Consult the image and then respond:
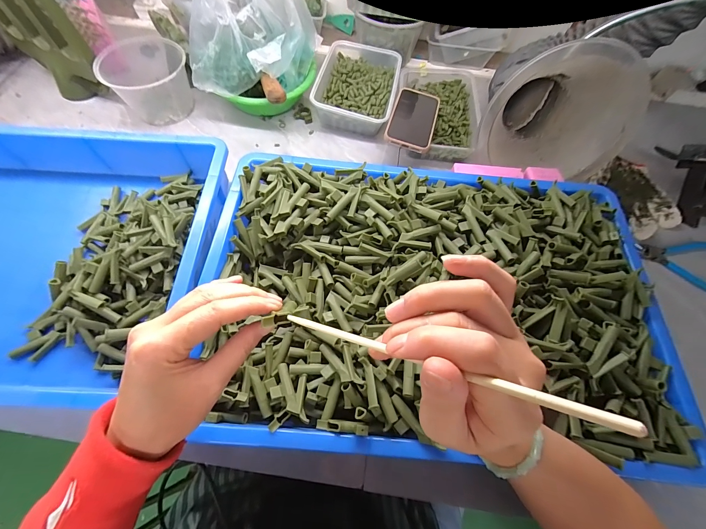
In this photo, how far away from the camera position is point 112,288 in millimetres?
398

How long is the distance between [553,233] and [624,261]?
0.107 metres

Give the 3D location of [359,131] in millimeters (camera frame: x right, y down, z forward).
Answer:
(12, -262, 583)

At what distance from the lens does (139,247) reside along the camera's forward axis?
39.4cm

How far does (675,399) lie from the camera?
1.103ft

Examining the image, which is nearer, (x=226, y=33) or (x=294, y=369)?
(x=294, y=369)

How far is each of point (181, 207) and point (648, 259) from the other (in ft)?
2.570

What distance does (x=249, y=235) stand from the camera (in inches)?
15.94

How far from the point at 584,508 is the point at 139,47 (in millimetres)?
998

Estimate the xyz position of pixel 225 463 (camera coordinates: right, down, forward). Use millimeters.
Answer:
(-147, 230, 342)

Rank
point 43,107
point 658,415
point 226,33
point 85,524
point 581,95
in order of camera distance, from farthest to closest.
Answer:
point 43,107 → point 581,95 → point 226,33 → point 658,415 → point 85,524

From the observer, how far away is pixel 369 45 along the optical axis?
632mm

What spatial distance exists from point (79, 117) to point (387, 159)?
61.3cm

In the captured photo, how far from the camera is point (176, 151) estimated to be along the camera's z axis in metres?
0.470

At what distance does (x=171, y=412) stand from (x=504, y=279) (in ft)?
0.740

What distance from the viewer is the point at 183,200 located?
1.538 feet

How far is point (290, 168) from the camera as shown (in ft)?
1.358

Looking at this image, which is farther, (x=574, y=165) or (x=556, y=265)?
(x=574, y=165)

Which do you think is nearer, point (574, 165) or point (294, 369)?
point (294, 369)

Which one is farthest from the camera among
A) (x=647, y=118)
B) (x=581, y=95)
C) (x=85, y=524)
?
(x=647, y=118)

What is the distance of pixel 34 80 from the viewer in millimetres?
607

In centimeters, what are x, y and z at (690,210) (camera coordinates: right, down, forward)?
(61.3, -9.8, 54.0)

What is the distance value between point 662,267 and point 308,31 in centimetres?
74.4
